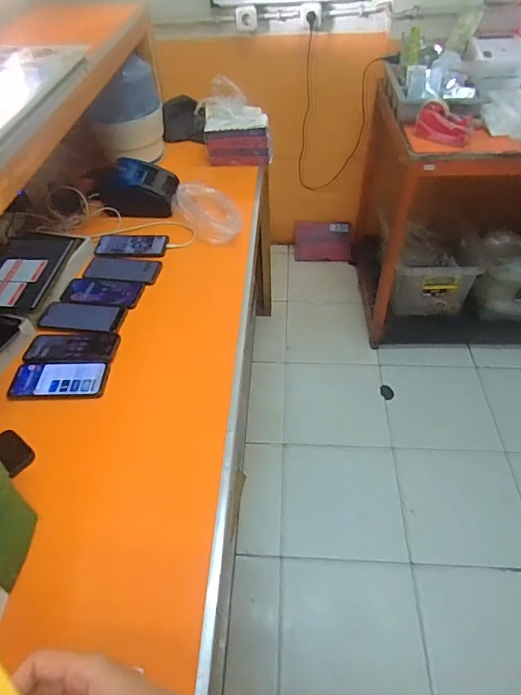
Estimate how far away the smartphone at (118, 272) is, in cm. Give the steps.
Edges: (87, 266), (159, 273)
Physical size across the line of sight: about 16.4 cm
Apparent size = sqrt((159 - 87)^2 + (273 - 266)^2) = 72 px
Focal length: about 460 px
Distance from the camera = focal length * physical size / apparent size = 460 * 16.4 / 72 = 104.8 cm
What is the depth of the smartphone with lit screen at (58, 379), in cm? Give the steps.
Edges: (12, 381), (106, 379)
Physical size across the line of sight: about 17.3 cm
Apparent size = sqrt((106 - 12)^2 + (381 - 379)^2) = 94 px
Distance from the camera = focal length * physical size / apparent size = 460 * 17.3 / 94 = 84.7 cm
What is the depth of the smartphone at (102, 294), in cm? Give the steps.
Edges: (65, 288), (141, 296)
Physical size across the line of sight: about 16.7 cm
Apparent size = sqrt((141 - 65)^2 + (296 - 288)^2) = 76 px
Distance from the camera = focal length * physical size / apparent size = 460 * 16.7 / 76 = 101.1 cm
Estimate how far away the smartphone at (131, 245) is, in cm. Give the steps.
Edges: (95, 246), (167, 247)
Physical size across the line of sight: about 17.2 cm
Apparent size = sqrt((167 - 95)^2 + (247 - 246)^2) = 72 px
Distance from the camera = focal length * physical size / apparent size = 460 * 17.2 / 72 = 109.9 cm
